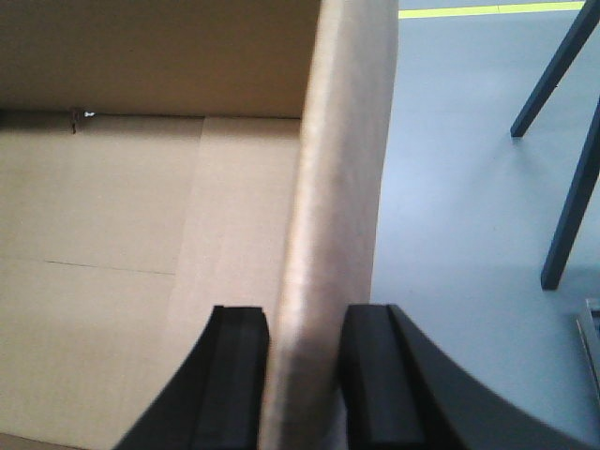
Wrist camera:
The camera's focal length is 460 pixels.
lens-to-point at (157, 58) distance ... 29.5 centimetres
sensor-to-point at (339, 18) distance ... 12.9 centimetres
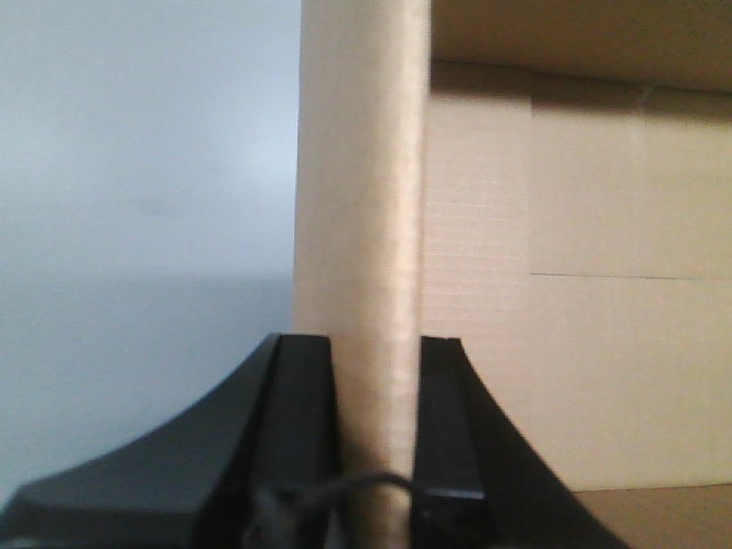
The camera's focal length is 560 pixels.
lens-to-point at (380, 150) distance ... 9.3 centimetres
sensor-to-point at (255, 403) distance ... 8.4 centimetres
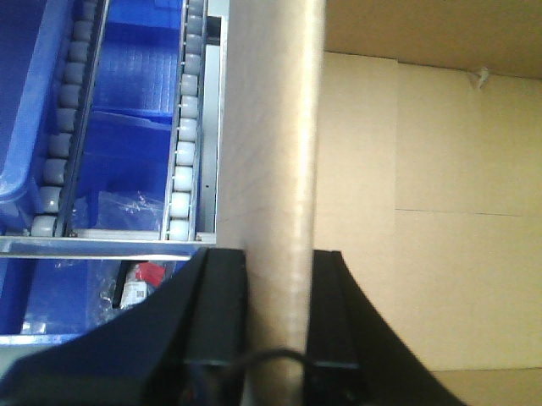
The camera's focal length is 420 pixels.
lens-to-point at (362, 254) distance ... 32.0 centimetres
sensor-to-point at (497, 178) distance ... 37.0 centimetres
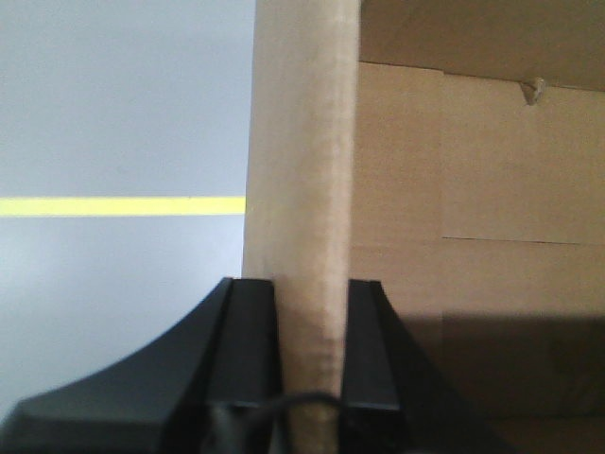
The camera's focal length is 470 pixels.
lens-to-point at (418, 96) distance ... 34.4 centimetres
sensor-to-point at (371, 226) distance ... 33.0 centimetres
